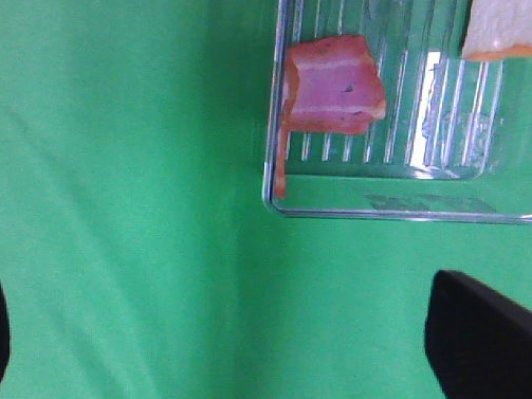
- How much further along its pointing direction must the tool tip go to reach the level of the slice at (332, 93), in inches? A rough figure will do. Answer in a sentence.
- Depth-wise, along the approach, the slice at (332, 93) lies in front of the fingers by 6 in.
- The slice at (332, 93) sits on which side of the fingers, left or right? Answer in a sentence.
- To center on the slice at (332, 93), the arm must translate right.
